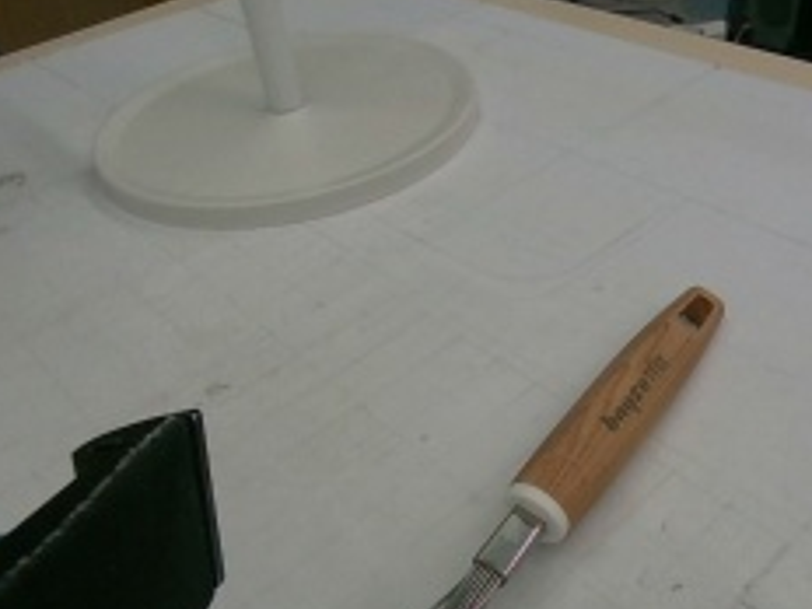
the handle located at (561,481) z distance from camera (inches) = 8
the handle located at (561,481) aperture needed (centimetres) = 2
